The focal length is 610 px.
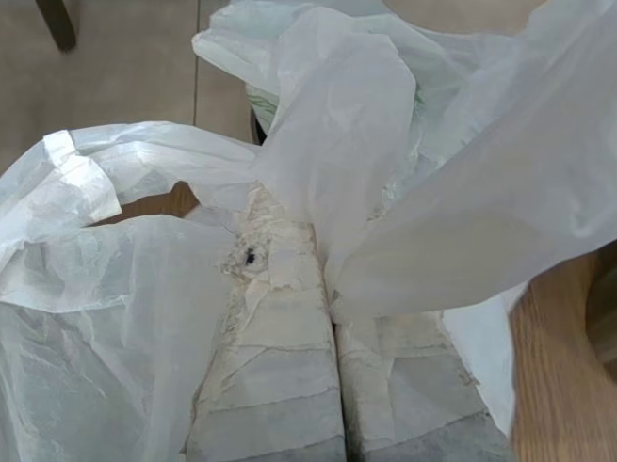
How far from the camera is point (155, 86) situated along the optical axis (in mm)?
909

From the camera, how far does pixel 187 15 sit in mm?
973

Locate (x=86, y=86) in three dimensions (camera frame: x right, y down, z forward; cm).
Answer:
(-34.5, -22.3, 90.8)

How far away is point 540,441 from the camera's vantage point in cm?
71.4

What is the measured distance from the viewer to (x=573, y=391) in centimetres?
73.6

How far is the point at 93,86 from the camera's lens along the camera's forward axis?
908mm

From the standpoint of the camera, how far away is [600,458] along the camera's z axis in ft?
2.320

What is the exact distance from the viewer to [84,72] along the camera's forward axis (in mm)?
919

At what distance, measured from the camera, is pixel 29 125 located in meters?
0.874

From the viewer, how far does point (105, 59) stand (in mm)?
931

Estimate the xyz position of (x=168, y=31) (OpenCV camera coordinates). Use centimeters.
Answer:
(-22.9, -32.2, 95.8)
